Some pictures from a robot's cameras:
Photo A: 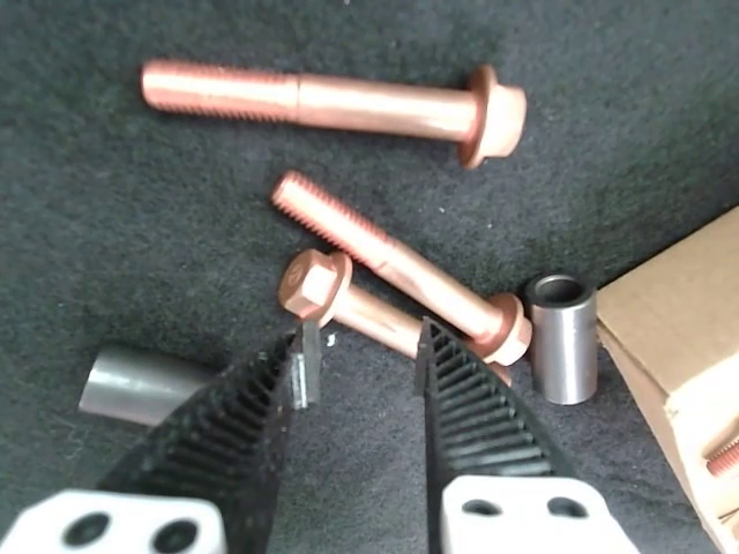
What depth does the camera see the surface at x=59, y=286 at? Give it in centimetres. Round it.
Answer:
14
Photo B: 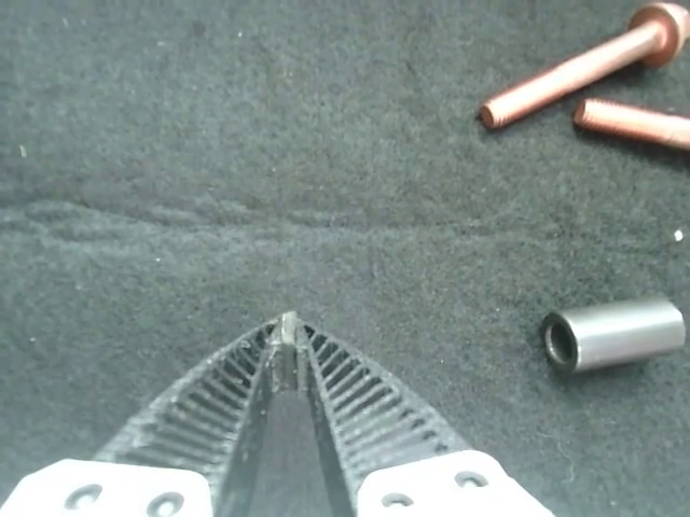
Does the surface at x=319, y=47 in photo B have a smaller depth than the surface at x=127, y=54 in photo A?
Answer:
nope
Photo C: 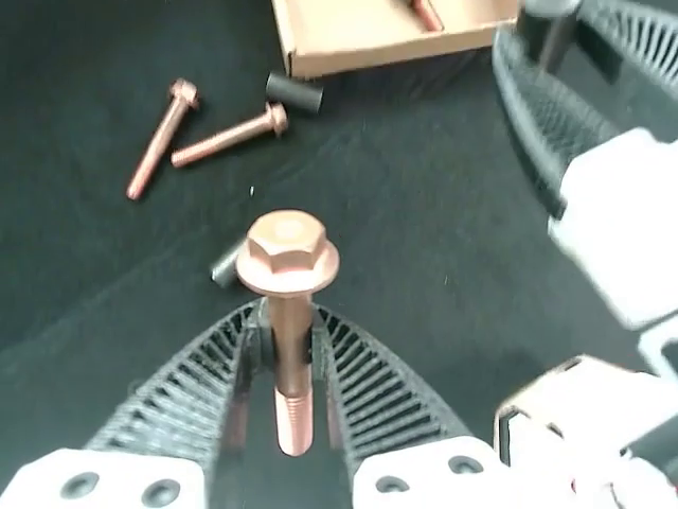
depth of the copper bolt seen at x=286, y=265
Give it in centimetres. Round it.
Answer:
11
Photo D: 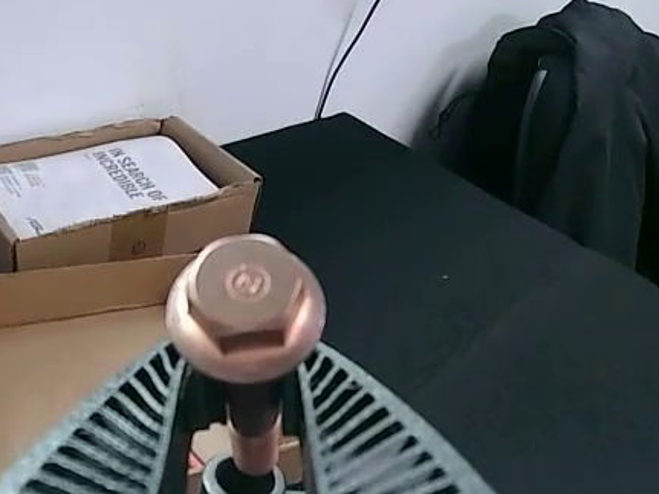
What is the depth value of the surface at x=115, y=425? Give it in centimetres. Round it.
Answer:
10
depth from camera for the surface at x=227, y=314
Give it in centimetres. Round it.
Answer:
10
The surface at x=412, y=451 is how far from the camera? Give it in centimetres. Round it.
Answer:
9
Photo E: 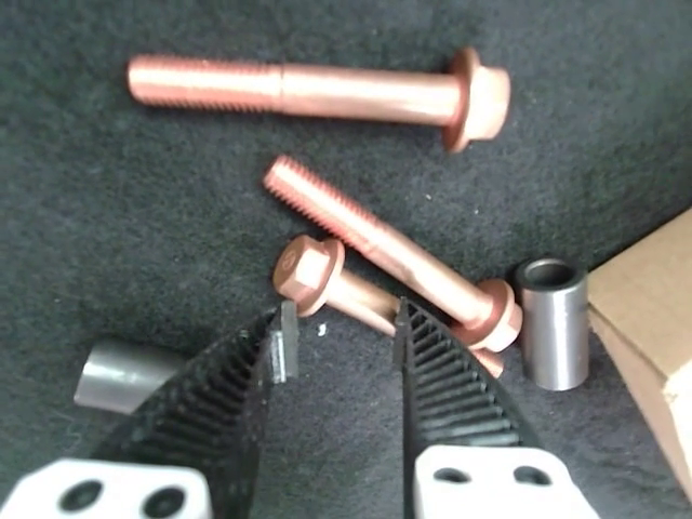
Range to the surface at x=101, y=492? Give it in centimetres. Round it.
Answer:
7
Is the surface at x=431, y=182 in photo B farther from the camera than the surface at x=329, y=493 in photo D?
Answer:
yep
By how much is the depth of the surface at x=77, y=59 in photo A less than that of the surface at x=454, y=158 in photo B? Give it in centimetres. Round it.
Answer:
4
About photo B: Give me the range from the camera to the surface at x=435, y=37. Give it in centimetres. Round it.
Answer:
17
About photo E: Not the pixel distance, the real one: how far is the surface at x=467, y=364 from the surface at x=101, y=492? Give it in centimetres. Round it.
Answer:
7
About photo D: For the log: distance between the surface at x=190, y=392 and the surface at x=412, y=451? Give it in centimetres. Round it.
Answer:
4
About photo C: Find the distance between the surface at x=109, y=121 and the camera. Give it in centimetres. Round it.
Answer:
30
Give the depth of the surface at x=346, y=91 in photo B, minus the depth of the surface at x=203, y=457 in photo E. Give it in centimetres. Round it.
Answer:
9
